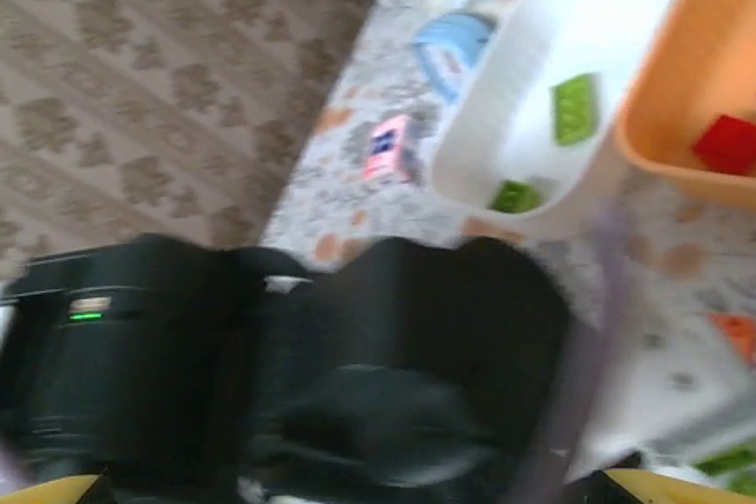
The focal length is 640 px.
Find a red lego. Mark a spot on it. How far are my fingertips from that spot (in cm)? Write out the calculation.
Where the fingertips would meet: pixel (354, 503), depth ≈ 9.3 cm
Red lego: pixel (734, 143), depth ≈ 41.2 cm
Ahead = object depth − fingertip depth = 41.2 − 9.3 = 31.9 cm
Right of the fingertips ≈ 25.3 cm
Down from the fingertips ≈ -11.3 cm
Total distance = √(ahead² + right² + down²) = √(31.9² + 25.3² + (-11.3)²) = 42.3 cm
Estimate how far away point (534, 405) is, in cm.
15.2
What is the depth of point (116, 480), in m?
0.170
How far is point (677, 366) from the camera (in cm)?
21.4
